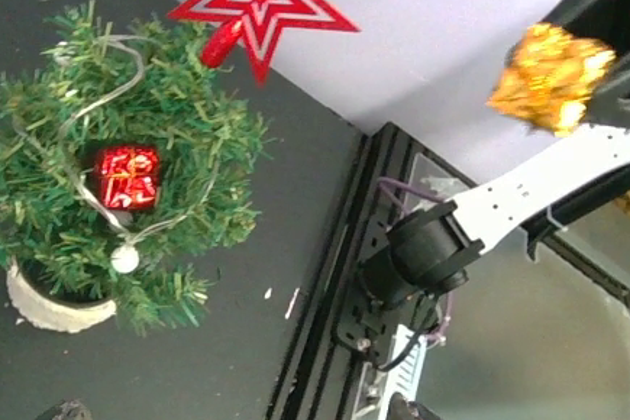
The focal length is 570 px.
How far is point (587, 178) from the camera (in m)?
0.531
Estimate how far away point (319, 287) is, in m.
0.651
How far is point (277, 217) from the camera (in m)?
0.675
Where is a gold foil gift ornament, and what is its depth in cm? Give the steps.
Position in the image: (553, 71)
Edge pixels: (513, 56), (589, 98)
Span in the image = √((589 - 513)² + (98 - 56)²) = 87 px
Real span ≈ 3.0 cm
Distance = focal length × real span / span in the image = 570 × 3.0 / 87 = 19.7 cm
